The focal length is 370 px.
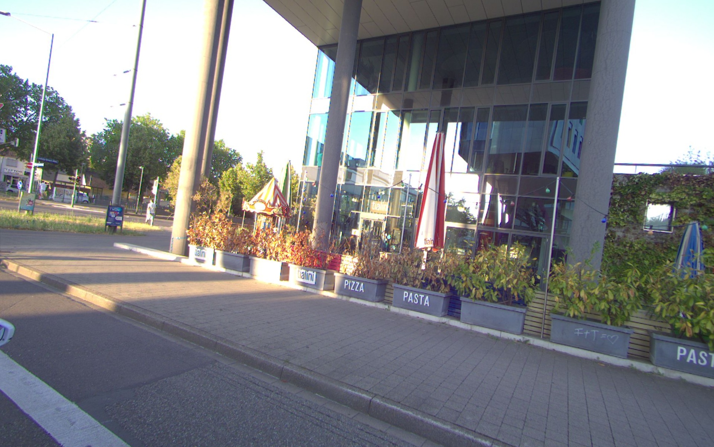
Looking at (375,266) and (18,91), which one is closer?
(375,266)

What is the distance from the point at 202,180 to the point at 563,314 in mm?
11132

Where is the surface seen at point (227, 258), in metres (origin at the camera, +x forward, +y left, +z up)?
(9.14, 3.26, -0.60)

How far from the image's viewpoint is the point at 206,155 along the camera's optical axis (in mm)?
13580

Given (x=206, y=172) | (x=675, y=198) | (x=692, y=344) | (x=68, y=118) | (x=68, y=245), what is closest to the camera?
(x=692, y=344)

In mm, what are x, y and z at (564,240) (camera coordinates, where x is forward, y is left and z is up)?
(13245, -7429, -235)

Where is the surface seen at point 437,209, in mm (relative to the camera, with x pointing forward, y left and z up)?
(10602, -2291, 666)

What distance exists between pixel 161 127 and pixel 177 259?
70269mm

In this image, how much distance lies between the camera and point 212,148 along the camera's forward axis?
13.8 m

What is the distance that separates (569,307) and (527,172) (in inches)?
375

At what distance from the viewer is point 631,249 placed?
16.3 metres

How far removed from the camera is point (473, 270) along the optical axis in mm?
6215

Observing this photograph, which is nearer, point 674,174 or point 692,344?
point 692,344

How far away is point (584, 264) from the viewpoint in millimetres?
5961

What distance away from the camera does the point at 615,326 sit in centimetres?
539

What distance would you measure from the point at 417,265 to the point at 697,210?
1570 centimetres

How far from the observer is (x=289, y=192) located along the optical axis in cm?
1549

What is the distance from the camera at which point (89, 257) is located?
9.11m

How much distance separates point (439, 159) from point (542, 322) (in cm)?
576

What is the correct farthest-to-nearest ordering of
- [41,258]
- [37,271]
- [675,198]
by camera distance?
[675,198] > [41,258] > [37,271]

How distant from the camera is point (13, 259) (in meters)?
7.56

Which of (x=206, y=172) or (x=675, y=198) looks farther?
(x=675, y=198)

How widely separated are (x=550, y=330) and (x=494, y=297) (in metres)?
1.00
